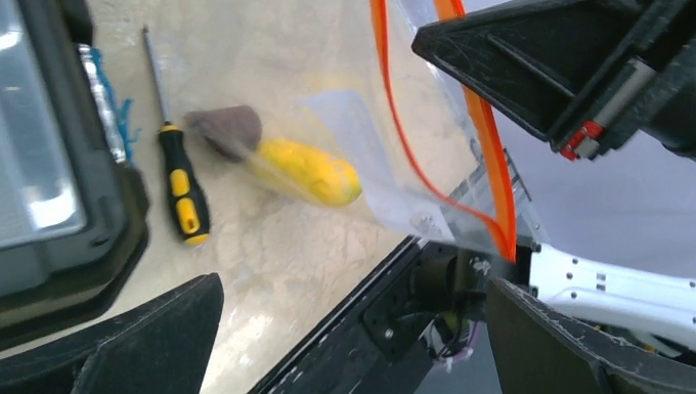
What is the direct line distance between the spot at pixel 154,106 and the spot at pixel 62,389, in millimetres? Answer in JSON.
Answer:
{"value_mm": 367}
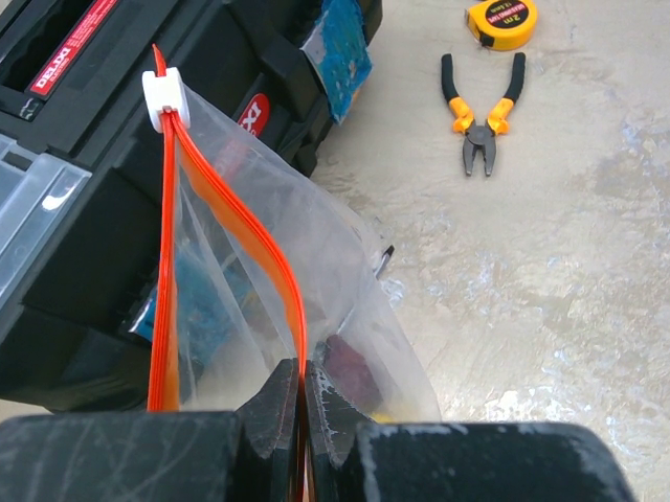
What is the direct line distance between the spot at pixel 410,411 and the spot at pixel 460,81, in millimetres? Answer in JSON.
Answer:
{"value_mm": 320}
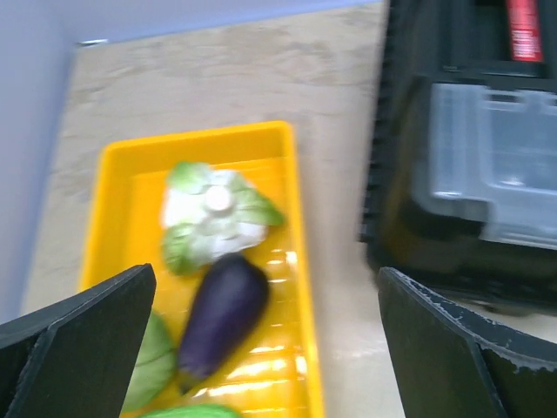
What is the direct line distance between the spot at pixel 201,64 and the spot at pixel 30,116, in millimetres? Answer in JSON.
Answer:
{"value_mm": 273}
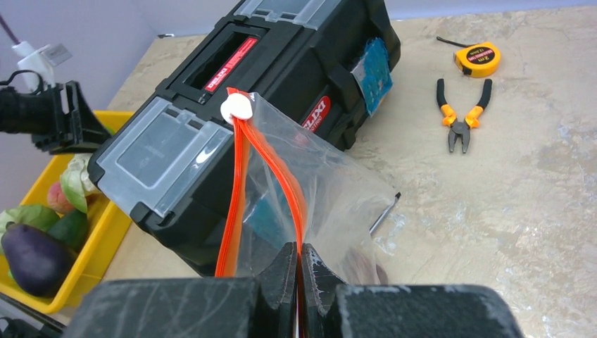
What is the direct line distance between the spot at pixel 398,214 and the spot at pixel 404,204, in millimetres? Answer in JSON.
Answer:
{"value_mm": 17}
